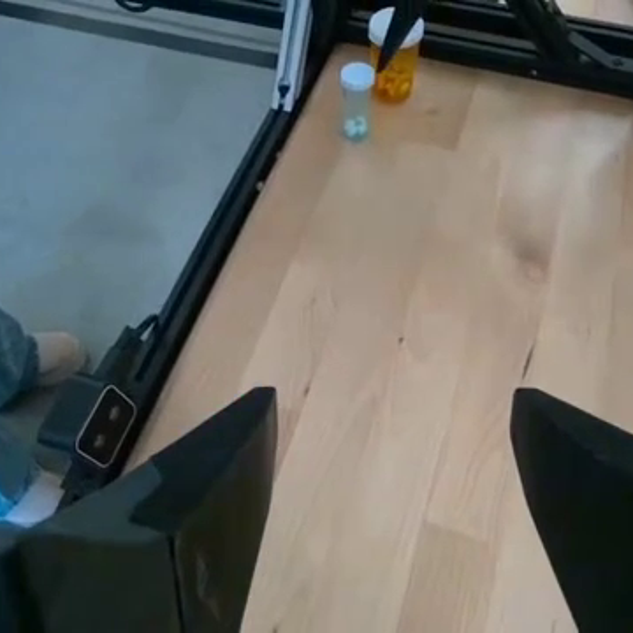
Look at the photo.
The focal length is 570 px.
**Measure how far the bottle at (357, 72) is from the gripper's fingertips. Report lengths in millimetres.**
395

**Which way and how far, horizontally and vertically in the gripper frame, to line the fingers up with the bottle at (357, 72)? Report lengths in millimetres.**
right by 4, up by 75

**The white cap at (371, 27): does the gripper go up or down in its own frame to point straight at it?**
up

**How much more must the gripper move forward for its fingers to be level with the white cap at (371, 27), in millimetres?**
422

